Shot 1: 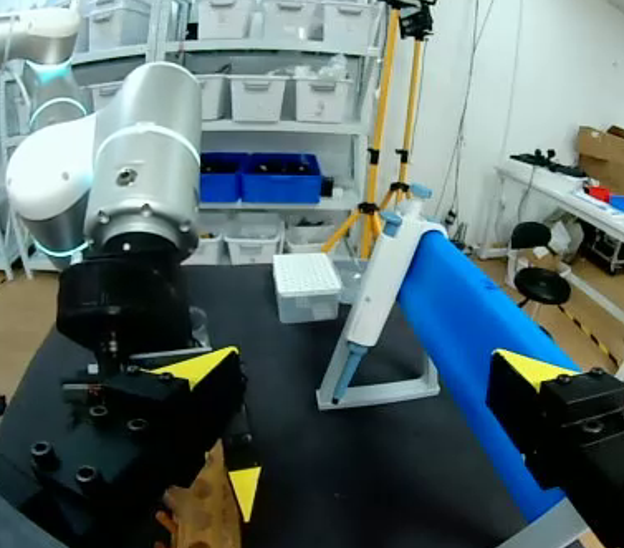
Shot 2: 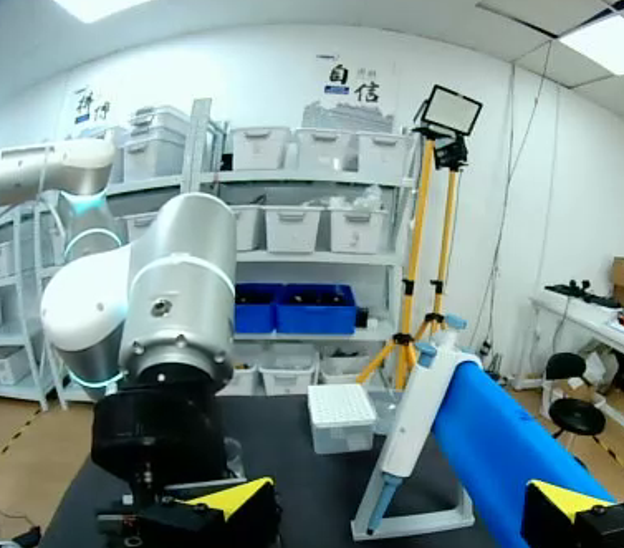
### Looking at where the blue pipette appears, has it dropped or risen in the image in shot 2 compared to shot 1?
dropped

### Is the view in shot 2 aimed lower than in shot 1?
no

